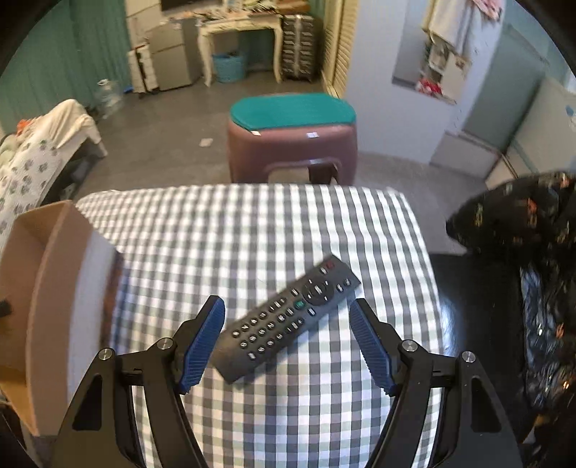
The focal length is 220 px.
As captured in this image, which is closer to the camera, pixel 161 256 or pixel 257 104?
pixel 161 256

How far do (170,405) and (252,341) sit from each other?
0.425 feet

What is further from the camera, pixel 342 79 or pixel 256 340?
pixel 342 79

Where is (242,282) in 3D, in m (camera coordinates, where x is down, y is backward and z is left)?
(0.041, -0.215, 0.044)

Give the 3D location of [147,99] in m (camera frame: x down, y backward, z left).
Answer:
(-1.557, -1.705, 1.537)

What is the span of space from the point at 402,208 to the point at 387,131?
999mm

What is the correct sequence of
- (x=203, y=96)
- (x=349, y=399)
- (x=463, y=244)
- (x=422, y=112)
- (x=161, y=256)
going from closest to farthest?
(x=349, y=399) < (x=161, y=256) < (x=463, y=244) < (x=422, y=112) < (x=203, y=96)

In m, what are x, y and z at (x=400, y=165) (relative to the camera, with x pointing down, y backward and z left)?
(-0.446, -1.121, -0.662)

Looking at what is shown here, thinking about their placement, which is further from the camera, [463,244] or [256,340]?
[463,244]

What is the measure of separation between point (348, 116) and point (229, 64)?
6.278 feet

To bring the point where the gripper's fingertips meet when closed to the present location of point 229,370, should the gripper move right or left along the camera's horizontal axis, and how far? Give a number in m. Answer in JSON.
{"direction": "left", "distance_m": 0.049}

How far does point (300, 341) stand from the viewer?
0.614 feet

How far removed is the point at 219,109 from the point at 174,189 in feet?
4.937

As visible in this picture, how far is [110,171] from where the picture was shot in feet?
3.535

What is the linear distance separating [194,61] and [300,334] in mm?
2690

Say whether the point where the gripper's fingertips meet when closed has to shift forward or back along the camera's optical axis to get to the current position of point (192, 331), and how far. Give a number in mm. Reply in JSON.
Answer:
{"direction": "back", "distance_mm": 51}

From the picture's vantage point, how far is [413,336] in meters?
0.182

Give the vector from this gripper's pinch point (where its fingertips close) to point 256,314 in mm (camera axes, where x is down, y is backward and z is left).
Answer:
(25, -51, 27)

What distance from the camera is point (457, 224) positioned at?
1.483 ft

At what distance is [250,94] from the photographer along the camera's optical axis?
5.110ft

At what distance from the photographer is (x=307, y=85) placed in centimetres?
170.5

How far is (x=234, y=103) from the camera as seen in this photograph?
1.463 meters

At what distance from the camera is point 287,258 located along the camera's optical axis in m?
0.227

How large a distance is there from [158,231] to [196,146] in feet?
3.709

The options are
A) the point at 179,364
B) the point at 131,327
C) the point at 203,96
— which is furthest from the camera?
the point at 203,96

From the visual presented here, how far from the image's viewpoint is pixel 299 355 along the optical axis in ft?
0.591

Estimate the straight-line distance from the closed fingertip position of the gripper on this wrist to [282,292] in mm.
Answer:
62
